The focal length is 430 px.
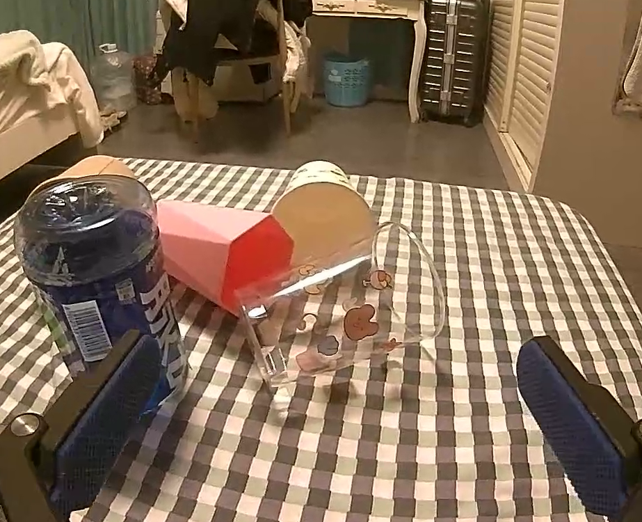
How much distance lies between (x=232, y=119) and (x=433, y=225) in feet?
6.949

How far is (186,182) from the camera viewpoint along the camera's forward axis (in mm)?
434

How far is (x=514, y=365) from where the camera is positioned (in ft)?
0.768

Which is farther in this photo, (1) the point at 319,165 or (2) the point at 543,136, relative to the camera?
(2) the point at 543,136

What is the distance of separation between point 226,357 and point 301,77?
1.929m

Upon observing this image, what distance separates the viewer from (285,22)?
1.722 metres

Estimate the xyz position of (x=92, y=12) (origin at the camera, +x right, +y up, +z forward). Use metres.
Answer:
(-1.952, 1.983, 2.753)

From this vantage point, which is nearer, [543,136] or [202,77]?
[543,136]

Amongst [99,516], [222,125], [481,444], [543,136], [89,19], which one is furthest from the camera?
[89,19]

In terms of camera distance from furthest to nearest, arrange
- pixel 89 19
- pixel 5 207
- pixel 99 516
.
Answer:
pixel 89 19, pixel 5 207, pixel 99 516

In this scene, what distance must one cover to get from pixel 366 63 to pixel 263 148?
3.059ft

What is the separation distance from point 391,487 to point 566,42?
47.04 inches

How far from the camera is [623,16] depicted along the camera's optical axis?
0.818 m

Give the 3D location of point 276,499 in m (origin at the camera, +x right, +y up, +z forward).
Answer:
(-0.021, -0.108, 0.171)

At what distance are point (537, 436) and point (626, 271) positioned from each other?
1.256 metres

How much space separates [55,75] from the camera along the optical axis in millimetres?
1214

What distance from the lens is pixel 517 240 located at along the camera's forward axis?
0.344m

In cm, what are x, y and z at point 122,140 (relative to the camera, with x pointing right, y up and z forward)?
(-106.0, 60.5, 202.8)

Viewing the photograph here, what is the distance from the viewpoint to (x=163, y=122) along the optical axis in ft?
7.424

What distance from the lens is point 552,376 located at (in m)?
0.086

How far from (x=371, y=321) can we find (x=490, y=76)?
92.60 inches

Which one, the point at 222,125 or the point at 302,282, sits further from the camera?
the point at 222,125

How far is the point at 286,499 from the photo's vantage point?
17.1 centimetres
